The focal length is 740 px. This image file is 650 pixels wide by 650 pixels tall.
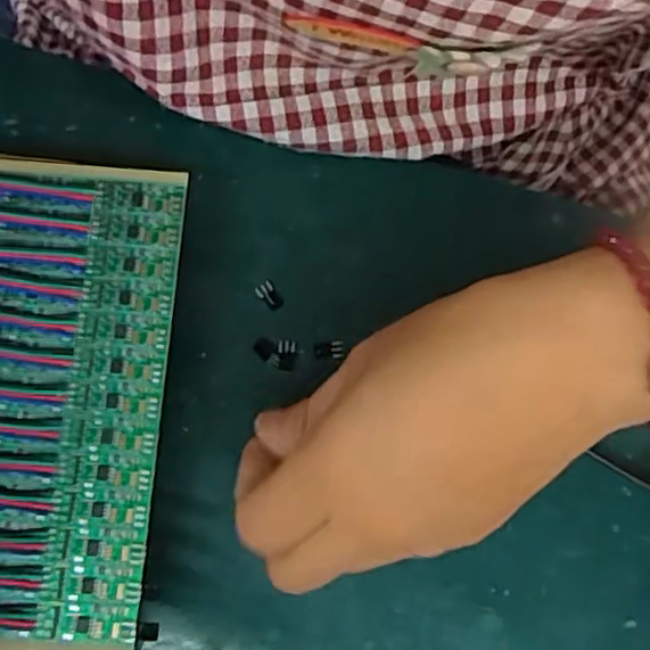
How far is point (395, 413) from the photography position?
201 millimetres

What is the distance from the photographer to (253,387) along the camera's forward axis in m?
0.29

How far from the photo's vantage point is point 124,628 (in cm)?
24.4

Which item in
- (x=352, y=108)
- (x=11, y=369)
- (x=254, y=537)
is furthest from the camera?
(x=352, y=108)

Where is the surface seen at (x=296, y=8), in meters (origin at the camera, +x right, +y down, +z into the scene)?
(-0.008, -0.093, 0.215)

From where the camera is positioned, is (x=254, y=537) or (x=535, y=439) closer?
(x=535, y=439)

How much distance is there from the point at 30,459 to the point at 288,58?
0.554 feet

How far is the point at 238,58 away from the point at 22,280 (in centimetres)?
11.0

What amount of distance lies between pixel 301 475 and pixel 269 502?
0.055 ft

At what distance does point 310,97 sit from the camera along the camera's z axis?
280 mm

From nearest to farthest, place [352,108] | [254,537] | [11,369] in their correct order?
[254,537] < [11,369] < [352,108]

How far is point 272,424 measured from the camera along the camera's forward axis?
0.830 feet

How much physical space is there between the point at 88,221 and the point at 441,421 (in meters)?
0.15

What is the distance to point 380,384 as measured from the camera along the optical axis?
20.7 cm

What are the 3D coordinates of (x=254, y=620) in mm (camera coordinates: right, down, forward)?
(-26, 108, 274)

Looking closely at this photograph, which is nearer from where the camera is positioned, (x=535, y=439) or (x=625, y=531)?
(x=535, y=439)

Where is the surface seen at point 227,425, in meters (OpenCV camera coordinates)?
(-0.038, 0.039, 0.287)

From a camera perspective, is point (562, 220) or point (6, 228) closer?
point (6, 228)

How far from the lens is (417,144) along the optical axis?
0.29 meters

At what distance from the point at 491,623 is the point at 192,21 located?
9.37 inches

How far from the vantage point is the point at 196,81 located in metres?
0.26

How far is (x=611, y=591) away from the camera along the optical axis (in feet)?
0.91

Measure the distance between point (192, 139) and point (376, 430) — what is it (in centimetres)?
16.3
